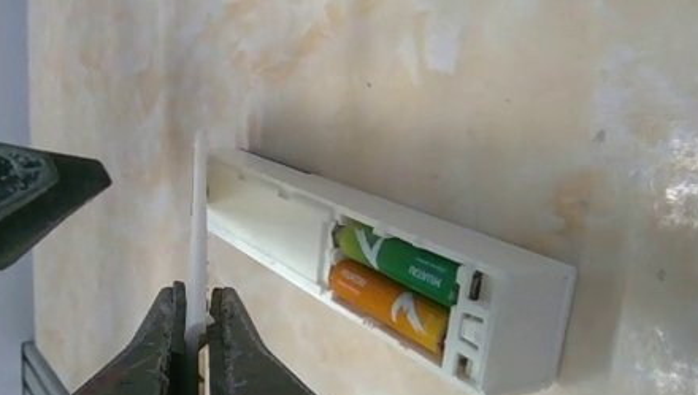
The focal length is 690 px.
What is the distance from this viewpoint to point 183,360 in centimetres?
10.0

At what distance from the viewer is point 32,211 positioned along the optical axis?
28.3cm

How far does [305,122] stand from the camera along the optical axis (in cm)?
24.0

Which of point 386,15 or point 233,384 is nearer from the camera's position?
point 233,384

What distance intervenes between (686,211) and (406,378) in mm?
92

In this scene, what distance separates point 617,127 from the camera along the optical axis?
0.149m

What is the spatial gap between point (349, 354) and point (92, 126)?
30.2cm

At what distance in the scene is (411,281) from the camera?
16.5cm

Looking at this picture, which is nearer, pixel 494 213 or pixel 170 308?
pixel 170 308

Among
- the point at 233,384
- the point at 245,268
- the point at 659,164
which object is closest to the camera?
the point at 233,384

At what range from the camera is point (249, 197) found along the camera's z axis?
0.224 m

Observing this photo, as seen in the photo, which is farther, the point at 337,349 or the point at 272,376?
the point at 337,349

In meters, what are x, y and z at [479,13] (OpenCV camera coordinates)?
(0.031, -0.045, 0.176)

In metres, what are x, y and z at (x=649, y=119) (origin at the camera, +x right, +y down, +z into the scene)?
(0.057, -0.015, 0.144)

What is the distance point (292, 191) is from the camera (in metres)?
0.206

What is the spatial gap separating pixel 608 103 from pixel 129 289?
31.8 centimetres

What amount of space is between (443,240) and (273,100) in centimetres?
11.4

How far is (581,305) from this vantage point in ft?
0.516

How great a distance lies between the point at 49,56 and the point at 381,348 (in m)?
0.454

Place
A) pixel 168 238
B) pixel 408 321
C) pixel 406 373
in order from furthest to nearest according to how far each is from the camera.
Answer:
1. pixel 168 238
2. pixel 406 373
3. pixel 408 321

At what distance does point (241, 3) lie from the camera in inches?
10.76

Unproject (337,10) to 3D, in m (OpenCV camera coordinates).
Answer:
(-0.005, -0.059, 0.222)

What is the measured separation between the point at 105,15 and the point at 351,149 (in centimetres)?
27.0
